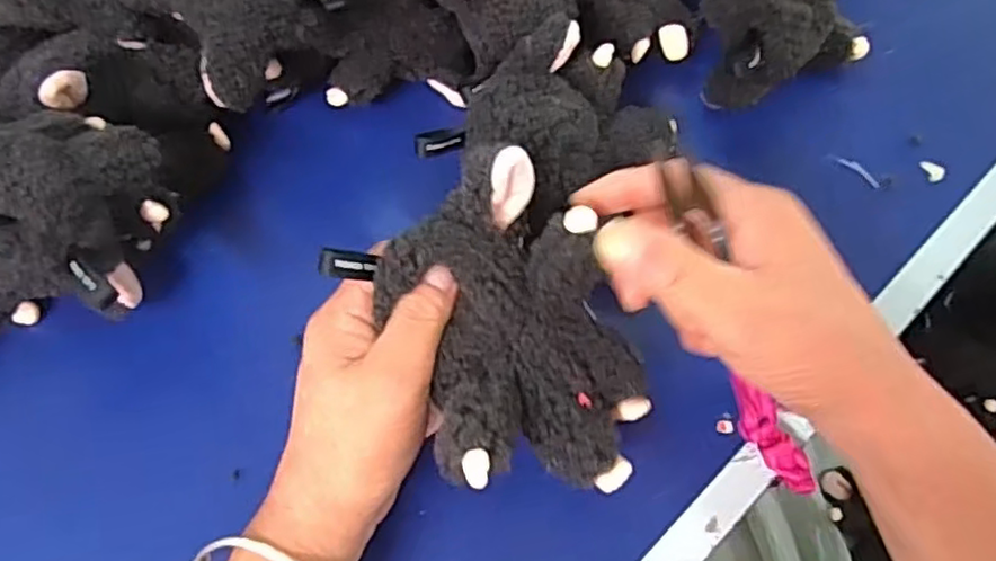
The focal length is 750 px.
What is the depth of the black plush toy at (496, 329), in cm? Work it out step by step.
Edge pixels: (447, 196), (618, 489)
True span ~ 14.5 cm
Span in pixels = sqrt((618 - 447)**2 + (489 - 196)**2) = 339 px
Depth = focal length * true span / span in pixels = 750 * 14.5 / 339 = 32.1 cm
